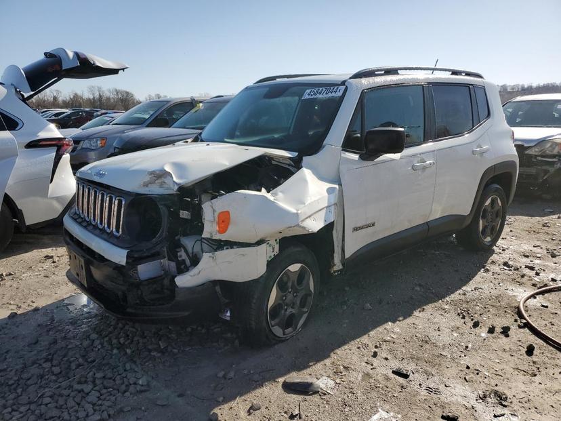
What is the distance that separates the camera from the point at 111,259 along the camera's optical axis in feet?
9.09

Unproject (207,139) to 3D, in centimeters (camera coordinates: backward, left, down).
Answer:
(-417, 69, -67)

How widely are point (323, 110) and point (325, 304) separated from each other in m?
1.70

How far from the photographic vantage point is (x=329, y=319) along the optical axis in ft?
12.0

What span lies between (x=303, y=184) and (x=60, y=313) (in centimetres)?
240

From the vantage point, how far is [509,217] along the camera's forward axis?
717cm

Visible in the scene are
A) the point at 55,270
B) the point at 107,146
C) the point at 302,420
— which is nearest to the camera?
the point at 302,420

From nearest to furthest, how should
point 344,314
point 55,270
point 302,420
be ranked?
point 302,420, point 344,314, point 55,270

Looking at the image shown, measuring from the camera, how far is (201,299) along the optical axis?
280cm

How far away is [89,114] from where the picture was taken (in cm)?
2730

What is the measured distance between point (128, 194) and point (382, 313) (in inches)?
92.1

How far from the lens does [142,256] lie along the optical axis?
2738 mm

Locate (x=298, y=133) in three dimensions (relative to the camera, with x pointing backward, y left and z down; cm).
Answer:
(-360, -15, -63)

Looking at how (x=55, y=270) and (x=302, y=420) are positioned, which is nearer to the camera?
(x=302, y=420)

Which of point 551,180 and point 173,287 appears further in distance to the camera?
point 551,180

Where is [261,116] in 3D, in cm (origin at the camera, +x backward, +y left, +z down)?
(-407, 18, -87)

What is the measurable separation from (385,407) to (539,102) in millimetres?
8933

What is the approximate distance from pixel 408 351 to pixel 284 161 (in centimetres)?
169

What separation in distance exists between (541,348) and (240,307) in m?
2.33

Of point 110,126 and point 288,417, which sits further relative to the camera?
point 110,126

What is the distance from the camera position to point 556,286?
4375 mm

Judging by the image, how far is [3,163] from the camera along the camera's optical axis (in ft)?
15.6

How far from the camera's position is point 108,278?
2875 mm
